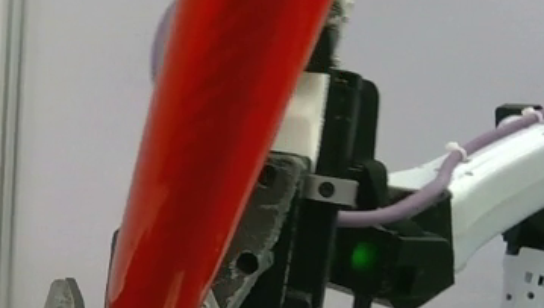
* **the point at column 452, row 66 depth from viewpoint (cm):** 86.5
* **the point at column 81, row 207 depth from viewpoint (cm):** 102.1
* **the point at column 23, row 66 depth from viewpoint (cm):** 104.9
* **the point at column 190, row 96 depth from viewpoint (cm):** 6.9
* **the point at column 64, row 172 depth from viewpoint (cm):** 102.9
